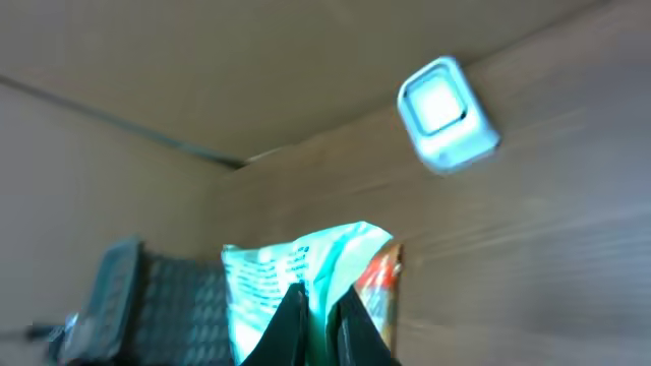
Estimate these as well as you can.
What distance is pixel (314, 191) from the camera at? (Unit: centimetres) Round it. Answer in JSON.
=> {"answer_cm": 71}
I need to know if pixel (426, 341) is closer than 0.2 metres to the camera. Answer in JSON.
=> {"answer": false}
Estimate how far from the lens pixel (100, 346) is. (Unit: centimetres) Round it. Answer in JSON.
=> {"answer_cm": 47}
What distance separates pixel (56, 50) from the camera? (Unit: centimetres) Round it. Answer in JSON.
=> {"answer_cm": 61}
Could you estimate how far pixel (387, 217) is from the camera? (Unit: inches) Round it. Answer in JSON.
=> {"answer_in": 21}
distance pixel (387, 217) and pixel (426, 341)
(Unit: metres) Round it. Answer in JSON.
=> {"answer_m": 0.19}
